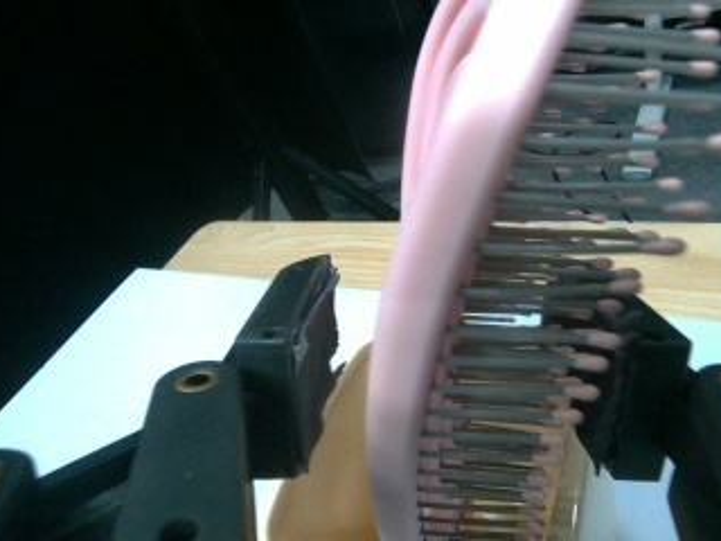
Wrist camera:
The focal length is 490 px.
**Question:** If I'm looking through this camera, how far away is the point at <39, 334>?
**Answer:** about 1058 mm

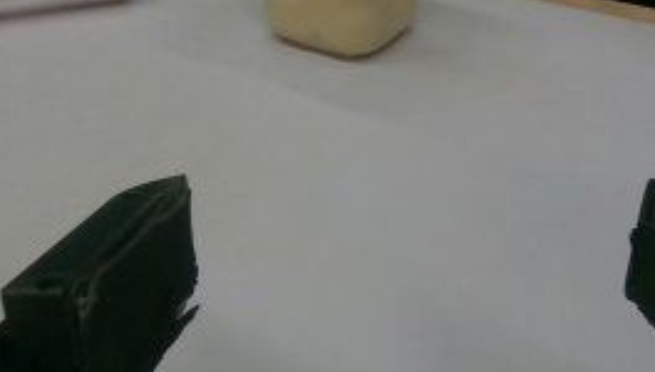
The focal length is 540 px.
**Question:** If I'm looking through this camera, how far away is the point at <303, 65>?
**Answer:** about 327 mm

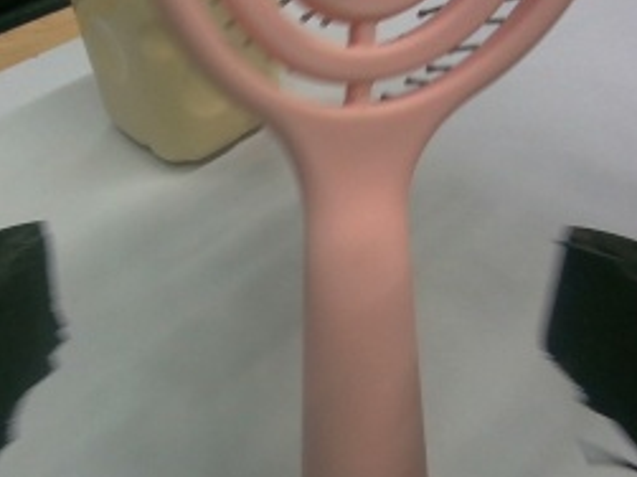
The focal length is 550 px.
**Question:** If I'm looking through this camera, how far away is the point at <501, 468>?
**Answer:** about 198 mm

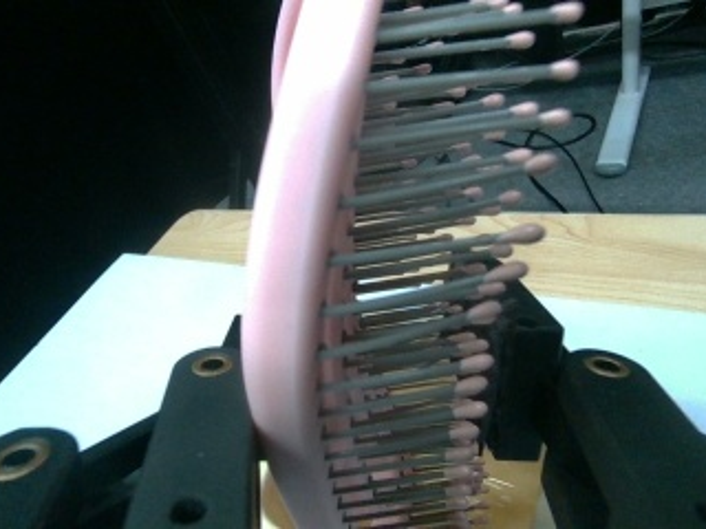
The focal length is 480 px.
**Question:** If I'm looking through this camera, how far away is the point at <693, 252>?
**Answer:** about 295 mm

